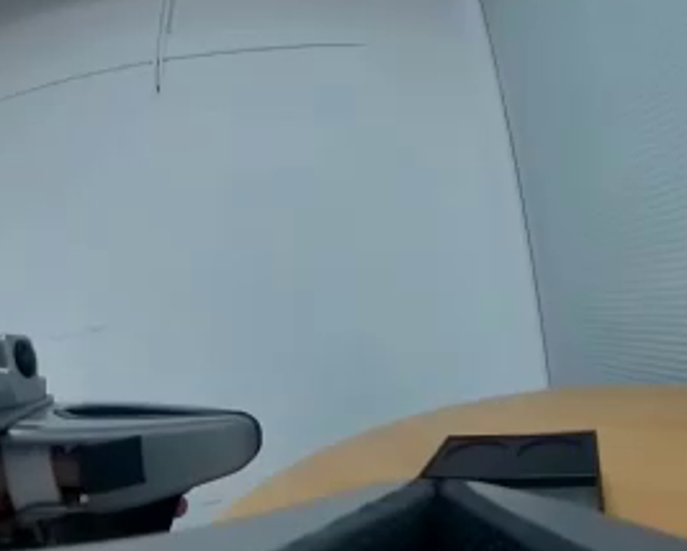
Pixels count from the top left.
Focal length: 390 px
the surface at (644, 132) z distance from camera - 75.2 cm
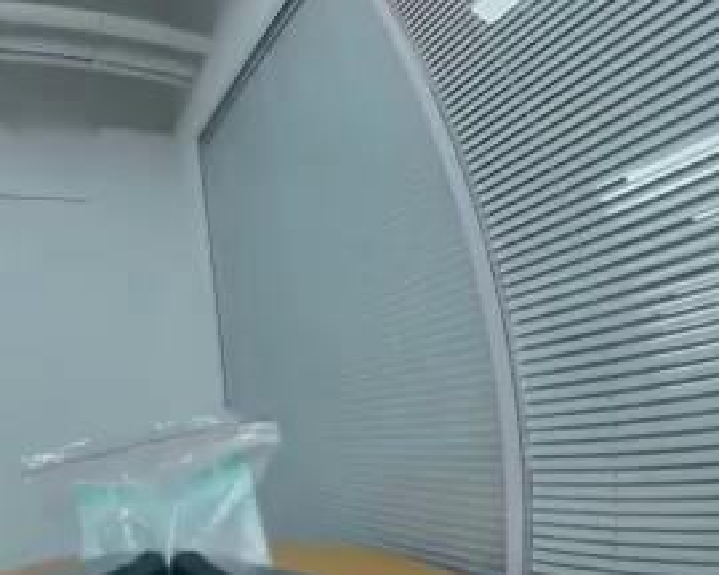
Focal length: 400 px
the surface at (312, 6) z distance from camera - 130.1 cm
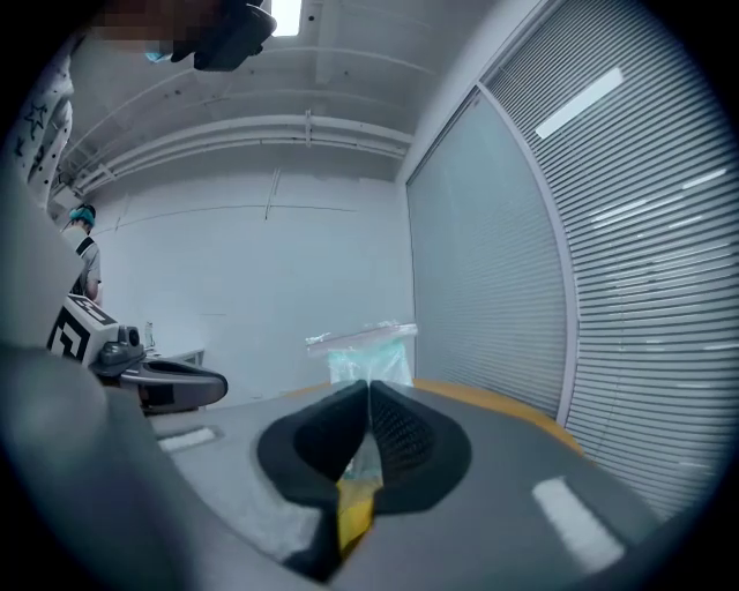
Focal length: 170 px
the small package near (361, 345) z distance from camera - 12.9 cm
